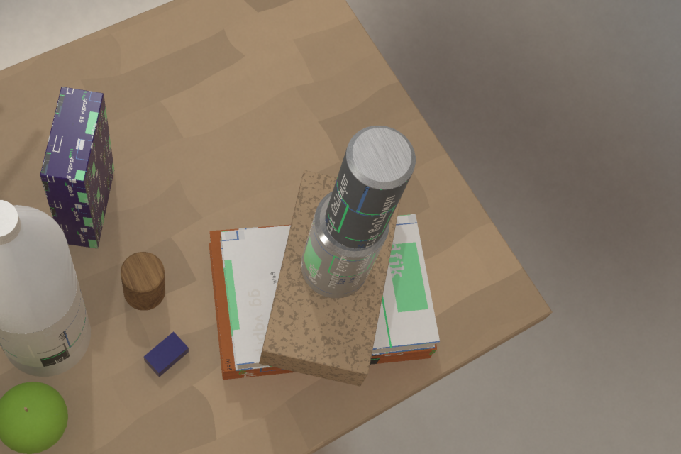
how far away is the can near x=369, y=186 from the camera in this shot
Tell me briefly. The can near x=369, y=186 lies at roughly 77.7 centimeters from the camera.
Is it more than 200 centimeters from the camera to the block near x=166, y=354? No.
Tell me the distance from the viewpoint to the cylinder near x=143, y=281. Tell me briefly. The estimated depth of the cylinder near x=143, y=281 from the camera is 103.5 centimeters.
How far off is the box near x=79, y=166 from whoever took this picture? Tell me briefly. The depth of the box near x=79, y=166 is 95.2 centimeters.
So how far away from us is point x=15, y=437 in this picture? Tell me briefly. The camera sees point x=15, y=437 at a depth of 97.1 centimeters.
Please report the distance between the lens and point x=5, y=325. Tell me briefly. Point x=5, y=325 lies at roughly 88.6 centimeters from the camera.
